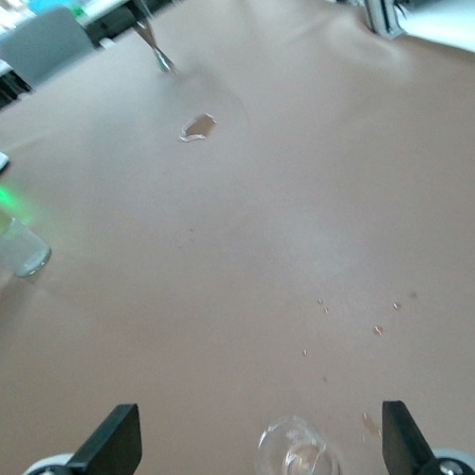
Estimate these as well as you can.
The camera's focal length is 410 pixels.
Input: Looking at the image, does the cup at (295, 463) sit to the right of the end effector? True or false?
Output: true
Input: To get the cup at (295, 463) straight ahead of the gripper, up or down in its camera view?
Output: down
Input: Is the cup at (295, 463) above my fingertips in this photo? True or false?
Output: false
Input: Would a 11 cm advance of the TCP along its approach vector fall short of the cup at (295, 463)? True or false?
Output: true
